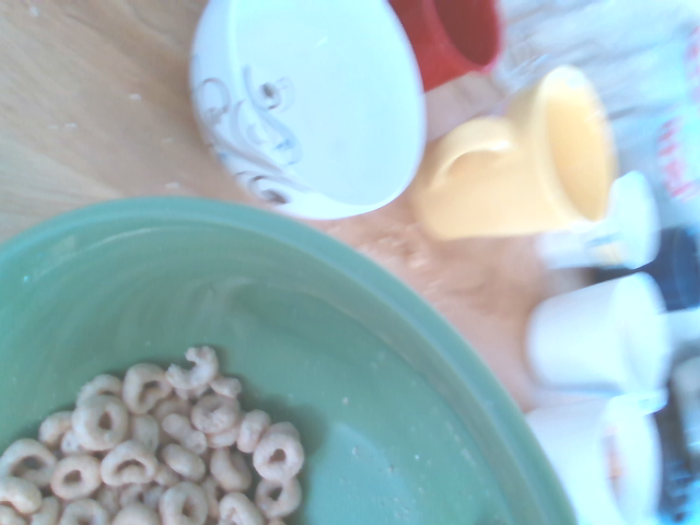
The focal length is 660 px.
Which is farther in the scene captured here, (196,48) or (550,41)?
(550,41)

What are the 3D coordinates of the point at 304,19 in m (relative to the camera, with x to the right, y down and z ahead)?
(-0.027, -0.135, 0.381)

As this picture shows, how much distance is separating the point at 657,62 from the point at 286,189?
40.7 cm

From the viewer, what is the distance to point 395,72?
38.7 cm

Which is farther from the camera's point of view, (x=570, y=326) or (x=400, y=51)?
(x=570, y=326)

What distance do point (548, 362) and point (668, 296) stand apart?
0.117 metres

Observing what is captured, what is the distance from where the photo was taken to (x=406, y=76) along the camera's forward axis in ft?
1.262

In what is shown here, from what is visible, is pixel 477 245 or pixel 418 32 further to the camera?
pixel 477 245

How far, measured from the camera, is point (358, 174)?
1.257 ft

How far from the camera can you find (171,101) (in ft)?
1.133

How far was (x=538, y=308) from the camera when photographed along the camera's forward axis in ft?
1.891

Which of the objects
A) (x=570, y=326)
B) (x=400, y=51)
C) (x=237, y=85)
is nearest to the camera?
(x=237, y=85)

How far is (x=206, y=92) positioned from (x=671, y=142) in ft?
1.479

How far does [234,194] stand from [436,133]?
0.198 m

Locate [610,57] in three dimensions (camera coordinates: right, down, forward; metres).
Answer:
(0.225, -0.173, 0.580)

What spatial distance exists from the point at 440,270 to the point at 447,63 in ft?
0.515

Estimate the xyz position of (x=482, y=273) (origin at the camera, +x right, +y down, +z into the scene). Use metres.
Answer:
(0.106, 0.014, 0.535)

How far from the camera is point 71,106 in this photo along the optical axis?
309 millimetres

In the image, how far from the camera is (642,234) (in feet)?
1.835

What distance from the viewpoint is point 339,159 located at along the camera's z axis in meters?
0.393

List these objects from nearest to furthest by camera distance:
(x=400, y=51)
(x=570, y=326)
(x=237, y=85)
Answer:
(x=237, y=85) < (x=400, y=51) < (x=570, y=326)

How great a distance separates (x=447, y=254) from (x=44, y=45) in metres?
0.308

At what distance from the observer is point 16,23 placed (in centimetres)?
29.7
